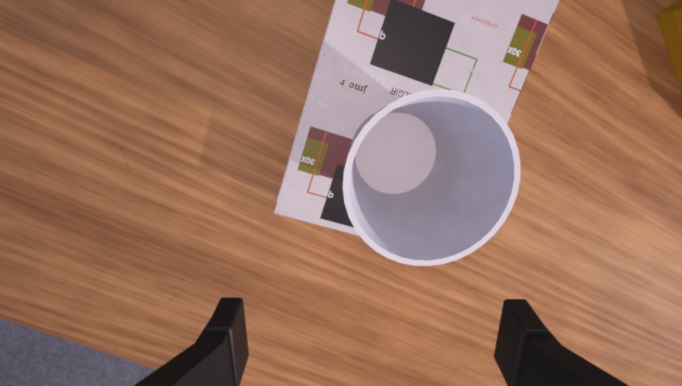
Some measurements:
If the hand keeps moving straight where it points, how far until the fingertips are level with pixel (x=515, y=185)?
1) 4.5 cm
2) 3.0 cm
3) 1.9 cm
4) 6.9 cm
4) 6.9 cm
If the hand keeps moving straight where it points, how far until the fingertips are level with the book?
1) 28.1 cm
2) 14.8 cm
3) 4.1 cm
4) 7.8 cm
2) 14.8 cm
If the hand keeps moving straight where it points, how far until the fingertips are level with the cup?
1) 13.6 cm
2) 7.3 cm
1) 13.6 cm
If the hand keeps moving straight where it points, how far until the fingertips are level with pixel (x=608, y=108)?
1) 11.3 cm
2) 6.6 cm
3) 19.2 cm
3) 19.2 cm
